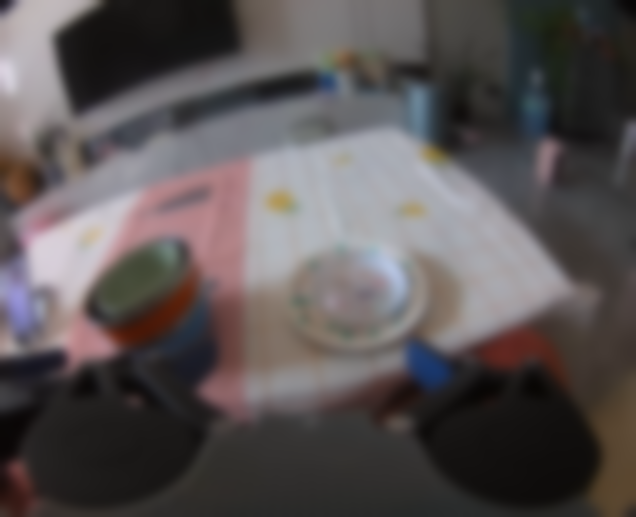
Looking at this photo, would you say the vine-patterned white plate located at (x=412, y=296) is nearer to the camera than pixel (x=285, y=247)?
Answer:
yes
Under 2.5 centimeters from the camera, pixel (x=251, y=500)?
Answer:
no
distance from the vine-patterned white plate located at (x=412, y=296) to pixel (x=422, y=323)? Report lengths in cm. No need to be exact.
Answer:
3 centimeters
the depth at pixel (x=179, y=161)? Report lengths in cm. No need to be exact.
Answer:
It's 154 centimeters away.
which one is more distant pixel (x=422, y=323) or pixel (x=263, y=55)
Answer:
It's pixel (x=263, y=55).
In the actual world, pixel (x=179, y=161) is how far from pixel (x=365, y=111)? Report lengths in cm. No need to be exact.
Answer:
Around 111 centimeters, point to point.
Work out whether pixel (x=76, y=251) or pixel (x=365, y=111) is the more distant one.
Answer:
Pixel (x=365, y=111) is the more distant one.
